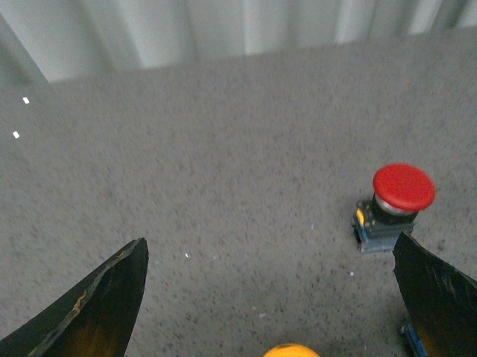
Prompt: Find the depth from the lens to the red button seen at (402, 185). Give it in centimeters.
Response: around 19.2 cm

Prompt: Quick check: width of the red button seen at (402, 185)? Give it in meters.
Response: around 0.038 m

